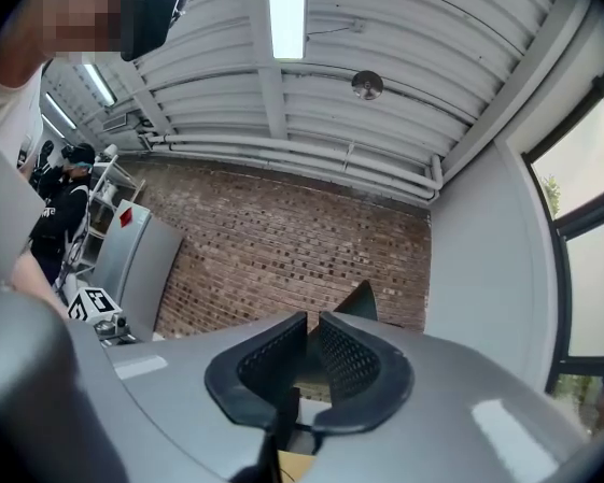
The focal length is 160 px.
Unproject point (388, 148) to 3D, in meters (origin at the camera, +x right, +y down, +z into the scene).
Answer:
(0.940, -1.018, 1.483)

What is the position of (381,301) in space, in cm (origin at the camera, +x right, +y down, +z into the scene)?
(70.0, 54.3, 130.1)

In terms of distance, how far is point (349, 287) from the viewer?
136.2 cm

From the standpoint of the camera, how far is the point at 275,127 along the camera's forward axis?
1435mm

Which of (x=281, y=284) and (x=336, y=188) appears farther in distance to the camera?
(x=336, y=188)

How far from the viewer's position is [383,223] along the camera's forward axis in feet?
4.960

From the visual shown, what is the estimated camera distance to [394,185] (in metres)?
1.459

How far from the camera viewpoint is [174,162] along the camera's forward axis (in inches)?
78.40

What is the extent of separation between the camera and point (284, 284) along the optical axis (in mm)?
1412

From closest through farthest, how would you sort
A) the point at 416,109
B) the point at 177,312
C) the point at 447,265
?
the point at 416,109 → the point at 447,265 → the point at 177,312

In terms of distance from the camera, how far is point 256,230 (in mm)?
1578

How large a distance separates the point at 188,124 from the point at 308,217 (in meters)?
2.272

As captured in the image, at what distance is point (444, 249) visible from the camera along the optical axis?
130.6 centimetres

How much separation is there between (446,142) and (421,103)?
20.29 inches

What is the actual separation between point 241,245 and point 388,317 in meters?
1.515

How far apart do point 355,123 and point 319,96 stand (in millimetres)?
445

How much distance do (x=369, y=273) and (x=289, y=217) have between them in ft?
3.071

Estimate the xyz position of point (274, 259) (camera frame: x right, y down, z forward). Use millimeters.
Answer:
(-258, 169, 1483)

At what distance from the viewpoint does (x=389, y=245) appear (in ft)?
4.726

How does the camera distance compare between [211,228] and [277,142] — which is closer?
[277,142]

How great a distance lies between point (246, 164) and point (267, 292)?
152.0 centimetres

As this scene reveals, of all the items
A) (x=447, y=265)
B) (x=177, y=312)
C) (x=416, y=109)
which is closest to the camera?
(x=416, y=109)
